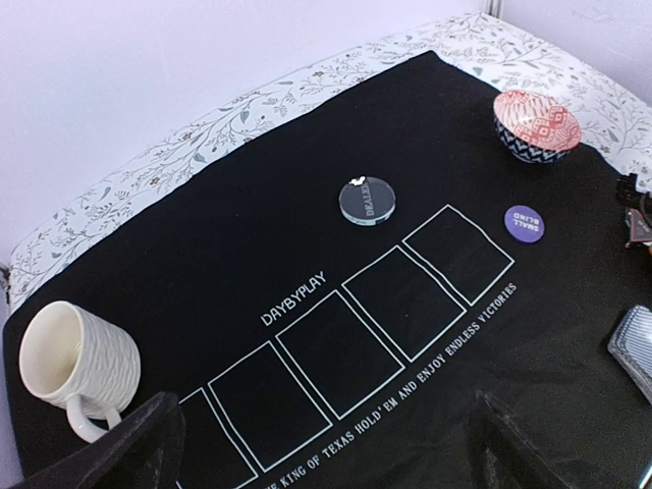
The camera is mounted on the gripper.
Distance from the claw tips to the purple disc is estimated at 32.6 cm.
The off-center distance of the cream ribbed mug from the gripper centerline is 19.0 cm to the left.
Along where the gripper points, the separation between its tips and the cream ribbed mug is 10.1 cm.
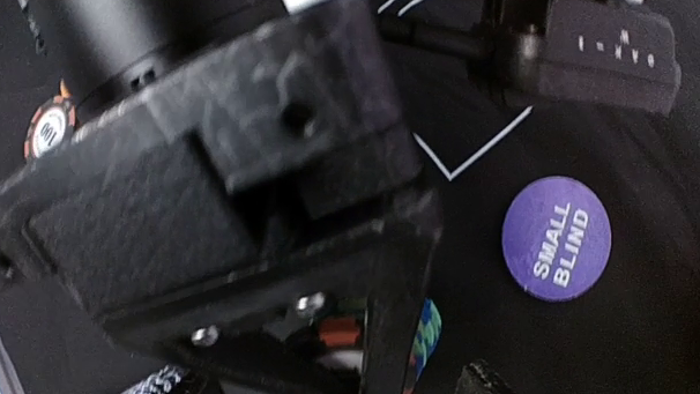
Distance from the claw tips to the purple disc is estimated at 9.5 cm.
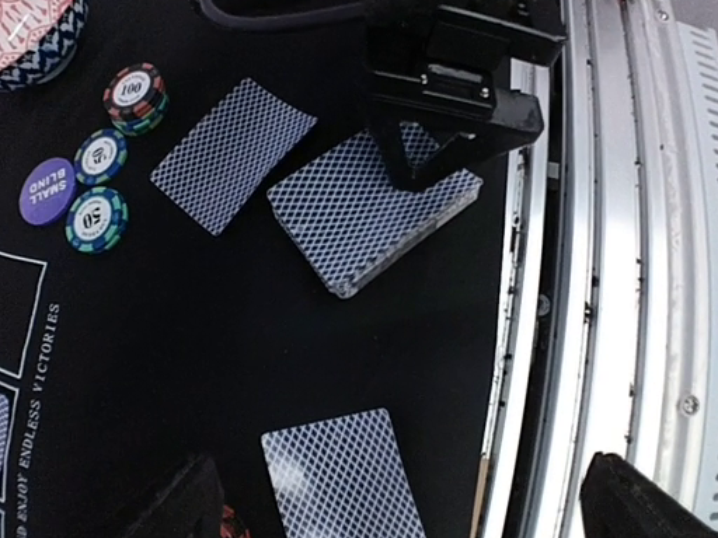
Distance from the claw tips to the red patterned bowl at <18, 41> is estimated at 41.2 cm.
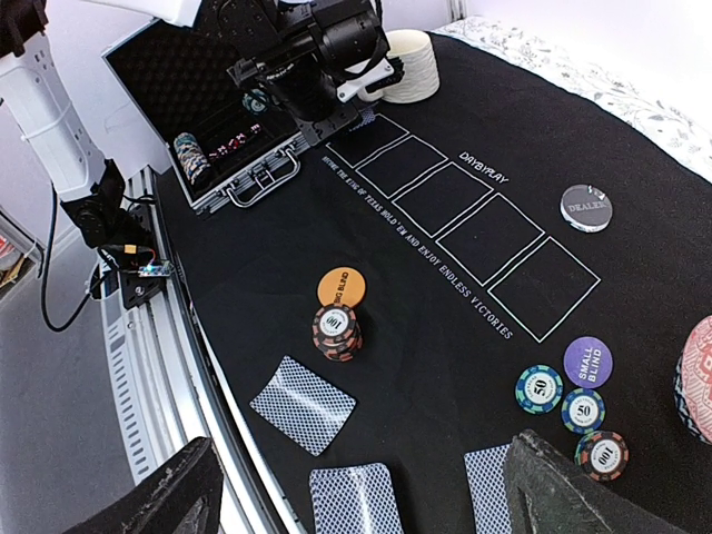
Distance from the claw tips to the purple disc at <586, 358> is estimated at 27.3 cm.
